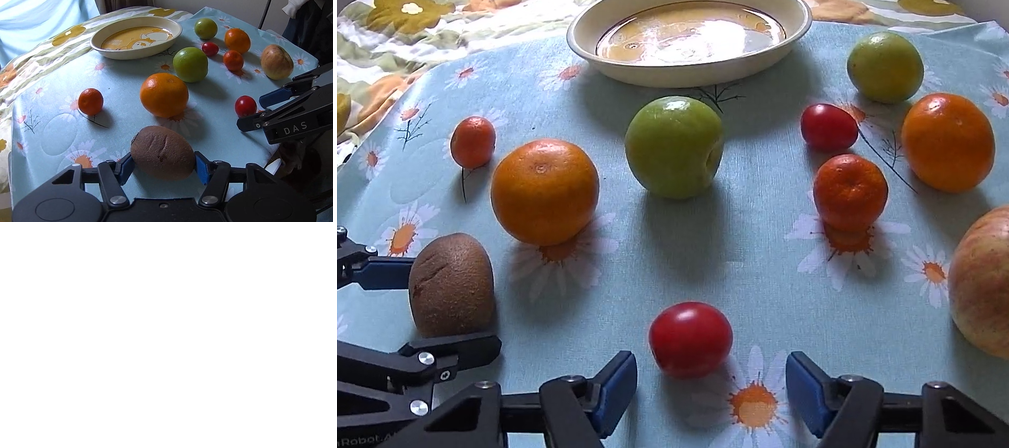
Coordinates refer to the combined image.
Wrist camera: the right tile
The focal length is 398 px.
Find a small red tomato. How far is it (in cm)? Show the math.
Pixel: (691, 339)
Edge pixels: (654, 357), (728, 321)
Apparent span = √((728 − 654)² + (357 − 321)²) = 82 px
Physical span ≈ 3.3 cm
Distance = focal length × physical span / apparent span = 398 × 3.3 / 82 = 16.0 cm
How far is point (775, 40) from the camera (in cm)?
29.1
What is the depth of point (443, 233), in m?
0.216
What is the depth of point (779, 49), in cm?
23.7
